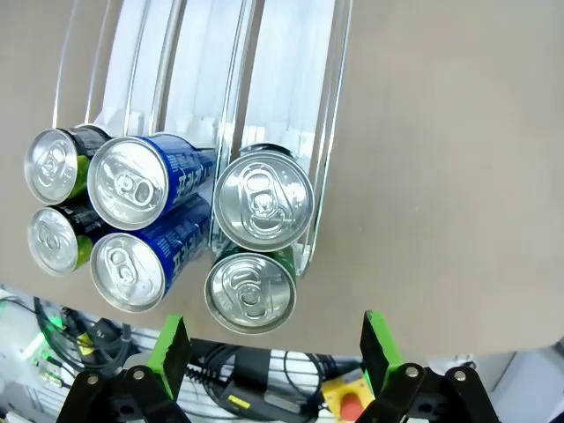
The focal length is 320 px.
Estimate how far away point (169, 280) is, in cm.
17.9
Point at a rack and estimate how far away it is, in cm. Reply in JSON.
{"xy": [206, 53], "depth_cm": 26.6}
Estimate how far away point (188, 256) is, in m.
0.216
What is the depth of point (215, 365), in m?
0.503
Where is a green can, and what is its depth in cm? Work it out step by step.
Position in the image: (249, 290)
Edges: (204, 286), (295, 292)
Size in pixels = sqrt((295 - 204)**2 + (292 - 286)**2) = 91 px
Actual size ~ 5.1 cm
Depth = focal length * actual size / size in pixels = 320 * 5.1 / 91 = 17.9 cm
